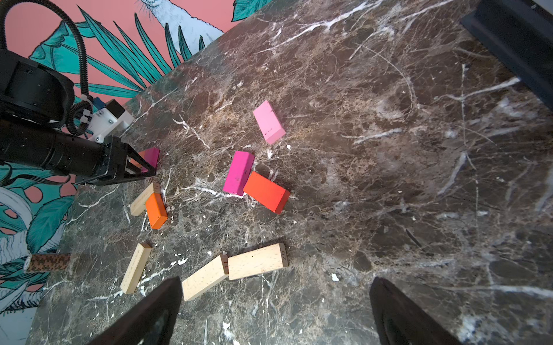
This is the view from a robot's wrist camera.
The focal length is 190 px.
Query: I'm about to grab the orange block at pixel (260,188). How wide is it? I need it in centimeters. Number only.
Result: 2.9
